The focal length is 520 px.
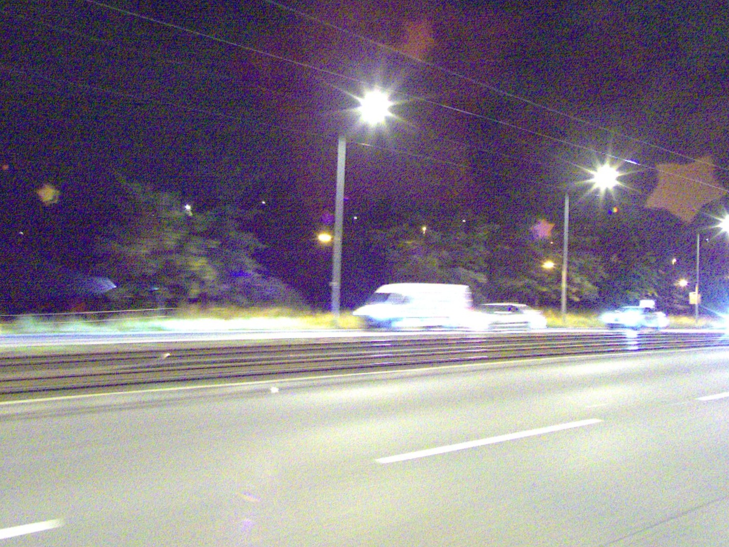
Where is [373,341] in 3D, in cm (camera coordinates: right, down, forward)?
(22, 180, 1434)

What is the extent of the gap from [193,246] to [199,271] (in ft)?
5.02

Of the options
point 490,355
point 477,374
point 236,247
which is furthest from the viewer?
point 236,247

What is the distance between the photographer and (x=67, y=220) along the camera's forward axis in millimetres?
65603

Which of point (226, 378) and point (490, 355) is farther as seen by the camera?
point (490, 355)

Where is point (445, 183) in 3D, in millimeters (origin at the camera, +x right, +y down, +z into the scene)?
(6837, -7399, 45898)

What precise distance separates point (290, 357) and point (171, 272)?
2298 cm

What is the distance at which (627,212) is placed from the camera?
6725 cm

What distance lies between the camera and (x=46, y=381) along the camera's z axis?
6490 mm

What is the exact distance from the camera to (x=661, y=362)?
11.4 m

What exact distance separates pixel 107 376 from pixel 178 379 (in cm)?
174

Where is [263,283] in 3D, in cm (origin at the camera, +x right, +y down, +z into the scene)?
(-813, 73, 4064)

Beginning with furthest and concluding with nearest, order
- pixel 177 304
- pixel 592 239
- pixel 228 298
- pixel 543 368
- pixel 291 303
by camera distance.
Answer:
pixel 592 239
pixel 291 303
pixel 228 298
pixel 177 304
pixel 543 368

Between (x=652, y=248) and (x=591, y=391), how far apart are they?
254 feet

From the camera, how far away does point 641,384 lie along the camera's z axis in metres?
8.66

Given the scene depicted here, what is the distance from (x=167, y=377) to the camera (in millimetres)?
7470

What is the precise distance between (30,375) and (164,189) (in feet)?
80.0

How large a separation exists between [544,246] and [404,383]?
48417mm

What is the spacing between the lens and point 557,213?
5477 centimetres

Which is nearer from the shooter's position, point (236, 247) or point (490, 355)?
point (490, 355)

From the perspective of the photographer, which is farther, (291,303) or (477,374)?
(291,303)

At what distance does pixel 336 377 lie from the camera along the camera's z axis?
26.5ft

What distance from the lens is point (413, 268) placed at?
4649cm
